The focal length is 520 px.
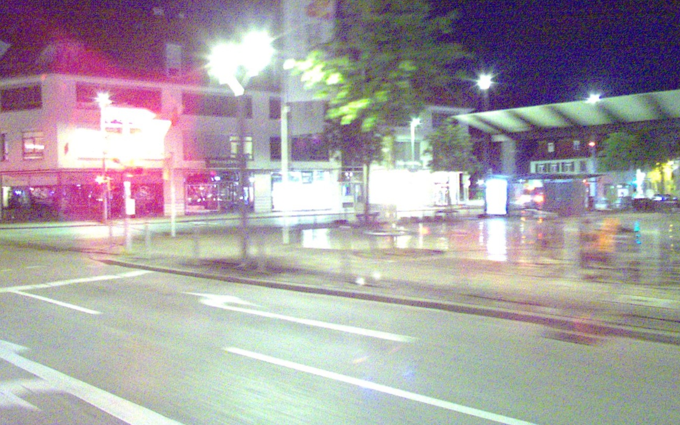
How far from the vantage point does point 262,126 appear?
143ft

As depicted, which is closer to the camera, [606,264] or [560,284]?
[560,284]

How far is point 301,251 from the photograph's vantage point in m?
13.2

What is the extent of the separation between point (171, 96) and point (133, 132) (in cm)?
401

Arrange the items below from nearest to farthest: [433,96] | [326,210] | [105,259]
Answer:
[433,96] → [105,259] → [326,210]

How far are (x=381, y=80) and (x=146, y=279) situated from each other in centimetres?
624

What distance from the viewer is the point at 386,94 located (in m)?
10.5

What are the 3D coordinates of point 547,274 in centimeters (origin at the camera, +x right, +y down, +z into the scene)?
(335, 97, 877)

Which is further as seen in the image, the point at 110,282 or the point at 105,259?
the point at 105,259

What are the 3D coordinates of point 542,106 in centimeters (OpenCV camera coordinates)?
(301, -154, 795)

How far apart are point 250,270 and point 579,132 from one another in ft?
21.2

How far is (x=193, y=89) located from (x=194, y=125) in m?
2.73

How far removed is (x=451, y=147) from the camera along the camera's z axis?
27.2 meters

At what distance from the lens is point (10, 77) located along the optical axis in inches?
1397

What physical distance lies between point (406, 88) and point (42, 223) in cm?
3332

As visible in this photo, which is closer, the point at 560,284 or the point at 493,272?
the point at 560,284

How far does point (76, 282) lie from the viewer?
9.83 meters

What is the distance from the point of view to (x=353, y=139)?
24449mm

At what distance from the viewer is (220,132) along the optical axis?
136 ft

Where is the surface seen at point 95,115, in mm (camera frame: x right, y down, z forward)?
(-17716, -6822, 36137)

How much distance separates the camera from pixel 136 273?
10990mm

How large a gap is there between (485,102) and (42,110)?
97.4 feet

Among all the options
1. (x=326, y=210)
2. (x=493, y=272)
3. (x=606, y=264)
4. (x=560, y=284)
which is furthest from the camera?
(x=326, y=210)
